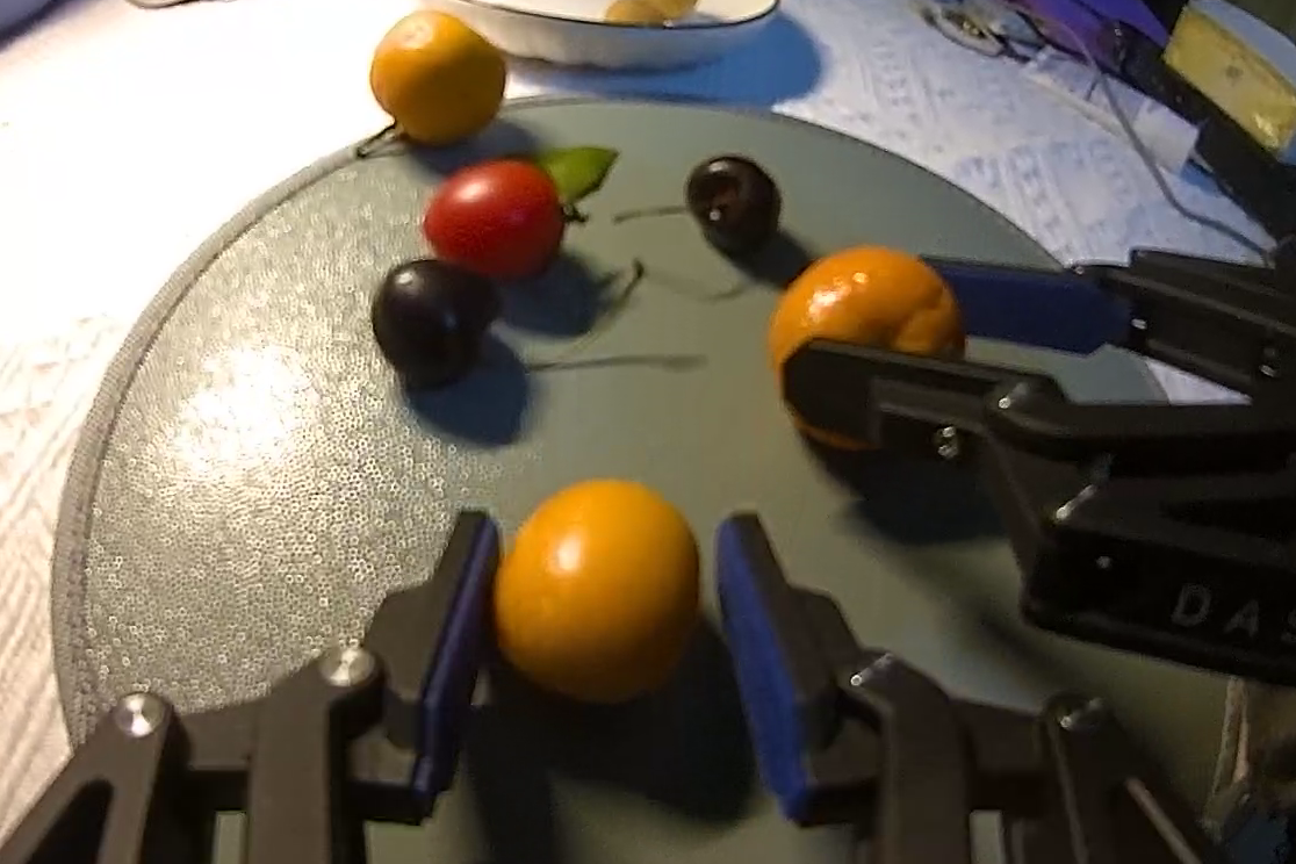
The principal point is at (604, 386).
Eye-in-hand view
[request] Tell me the x, y and z of the green leaf as seen from the camera, in cm, with x right, y down, z forward.
[reply] (-0.7, -5.8, 21.3)
